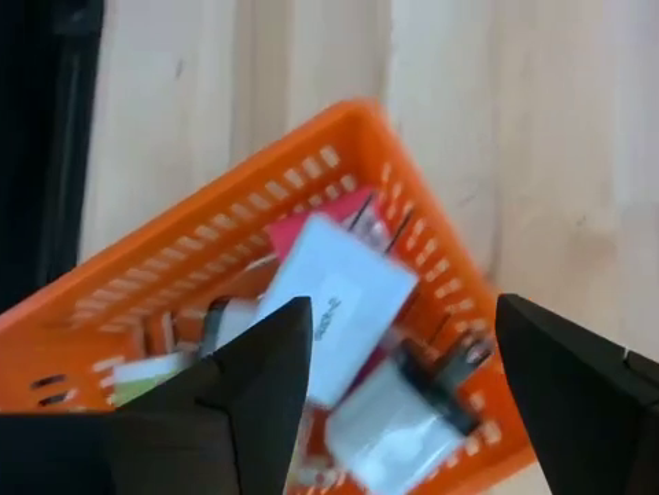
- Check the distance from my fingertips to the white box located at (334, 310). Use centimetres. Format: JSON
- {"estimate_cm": 3.4}
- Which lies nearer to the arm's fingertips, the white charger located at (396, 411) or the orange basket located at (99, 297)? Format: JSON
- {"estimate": "white charger"}
